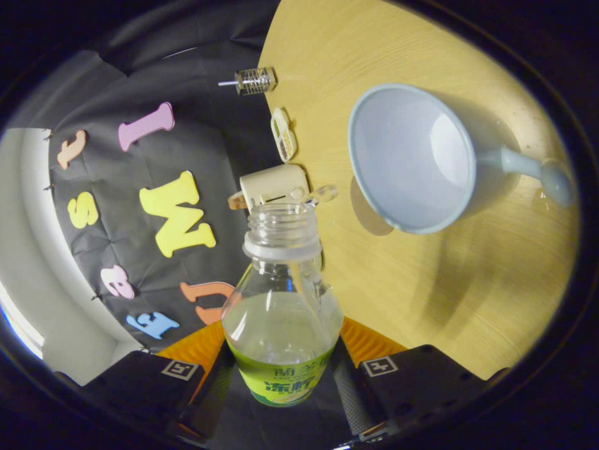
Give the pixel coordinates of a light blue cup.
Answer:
[408,159]

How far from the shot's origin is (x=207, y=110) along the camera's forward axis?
24.55 inches

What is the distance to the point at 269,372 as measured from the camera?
0.076 metres

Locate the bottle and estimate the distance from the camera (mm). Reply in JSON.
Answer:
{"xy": [282, 325], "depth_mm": 80}

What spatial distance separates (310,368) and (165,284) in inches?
40.05

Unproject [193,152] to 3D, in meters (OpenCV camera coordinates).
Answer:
(-0.414, -0.338, 0.672)

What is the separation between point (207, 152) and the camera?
683mm

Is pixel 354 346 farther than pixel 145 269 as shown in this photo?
No

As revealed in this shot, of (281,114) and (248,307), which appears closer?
(248,307)

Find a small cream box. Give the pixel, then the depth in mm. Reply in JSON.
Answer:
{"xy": [274, 184], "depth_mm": 458}

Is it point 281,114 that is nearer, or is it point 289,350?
point 289,350

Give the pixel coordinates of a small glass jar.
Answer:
(254, 80)

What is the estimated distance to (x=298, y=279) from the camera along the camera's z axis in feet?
0.286

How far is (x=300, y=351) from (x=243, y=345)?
0.092 ft

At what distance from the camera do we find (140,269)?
75.7 centimetres

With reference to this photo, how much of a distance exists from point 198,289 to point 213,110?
929mm

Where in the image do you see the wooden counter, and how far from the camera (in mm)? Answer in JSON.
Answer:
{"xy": [439, 300], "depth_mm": 161}

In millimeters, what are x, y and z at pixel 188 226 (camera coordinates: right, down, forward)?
(-470, 6, 760)

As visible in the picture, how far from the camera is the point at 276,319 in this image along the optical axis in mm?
81

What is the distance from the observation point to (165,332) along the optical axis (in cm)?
86.0

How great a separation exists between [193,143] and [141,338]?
1.472 metres

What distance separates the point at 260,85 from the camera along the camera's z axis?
42.2cm
